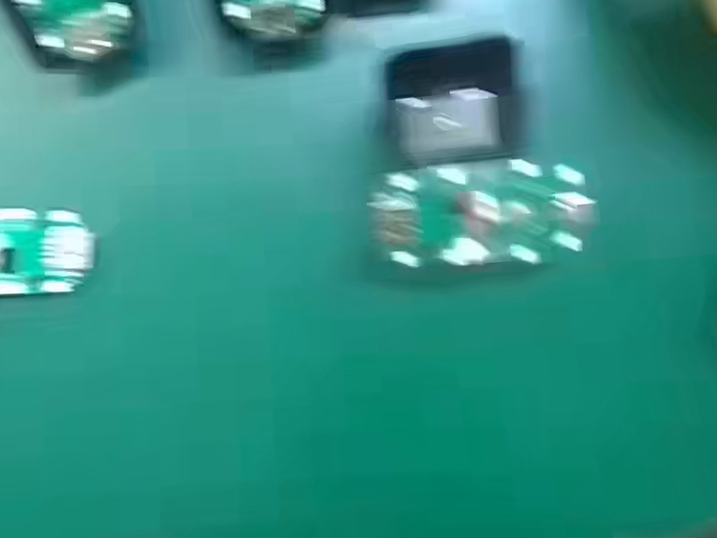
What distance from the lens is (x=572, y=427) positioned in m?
0.281

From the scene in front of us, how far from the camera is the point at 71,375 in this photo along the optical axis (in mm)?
241

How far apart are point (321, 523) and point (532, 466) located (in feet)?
0.279

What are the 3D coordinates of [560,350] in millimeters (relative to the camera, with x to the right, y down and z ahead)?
(77, 30, 284)

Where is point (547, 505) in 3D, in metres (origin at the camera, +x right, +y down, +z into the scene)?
(0.069, 0.087, 0.281)

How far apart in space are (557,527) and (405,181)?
5.93 inches

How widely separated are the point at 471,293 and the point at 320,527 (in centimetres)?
11.1

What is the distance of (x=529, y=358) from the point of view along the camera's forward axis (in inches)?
11.35

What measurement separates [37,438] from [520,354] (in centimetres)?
18.7

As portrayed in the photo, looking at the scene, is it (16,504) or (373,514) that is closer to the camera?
(16,504)

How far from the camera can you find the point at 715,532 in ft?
0.838

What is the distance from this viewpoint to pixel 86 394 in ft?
0.803

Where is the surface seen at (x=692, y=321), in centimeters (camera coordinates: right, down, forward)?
(11.5, 1.6, 25.8)

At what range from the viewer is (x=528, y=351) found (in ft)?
0.947

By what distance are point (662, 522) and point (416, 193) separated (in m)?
0.148

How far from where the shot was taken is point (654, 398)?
0.877 feet

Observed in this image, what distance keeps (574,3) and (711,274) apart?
4.42 inches

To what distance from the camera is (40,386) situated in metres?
0.235

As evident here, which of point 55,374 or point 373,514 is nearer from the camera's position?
point 55,374

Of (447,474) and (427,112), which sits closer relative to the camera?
(427,112)

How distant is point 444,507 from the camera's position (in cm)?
28.8
